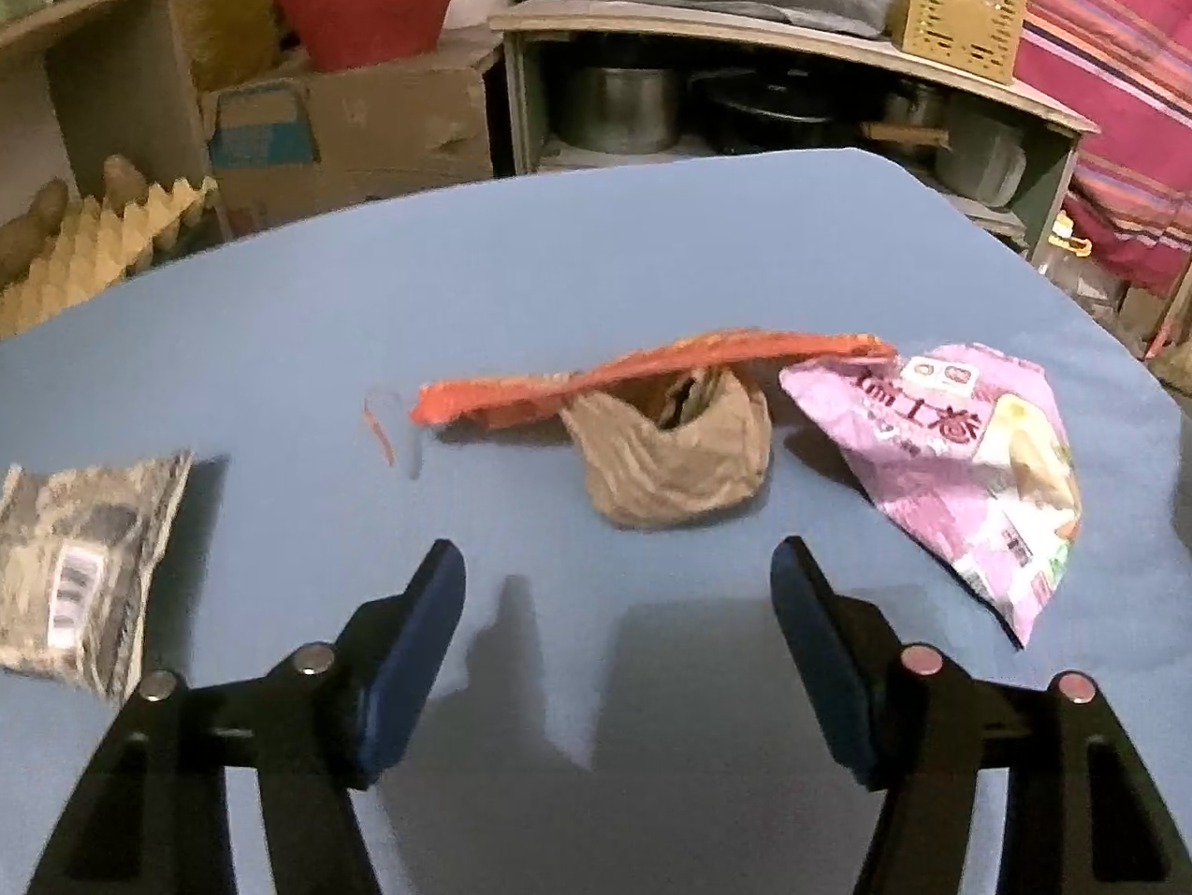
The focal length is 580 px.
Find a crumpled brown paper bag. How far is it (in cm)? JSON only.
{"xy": [675, 458], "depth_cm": 14.3}
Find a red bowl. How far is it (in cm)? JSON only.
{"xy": [370, 4], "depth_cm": 45.5}
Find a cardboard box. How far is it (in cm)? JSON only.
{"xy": [352, 135], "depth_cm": 50.0}
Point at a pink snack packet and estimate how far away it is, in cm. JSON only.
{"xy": [960, 462], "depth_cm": 13.8}
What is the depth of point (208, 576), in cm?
13.9
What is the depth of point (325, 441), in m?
0.180
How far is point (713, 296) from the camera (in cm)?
24.2
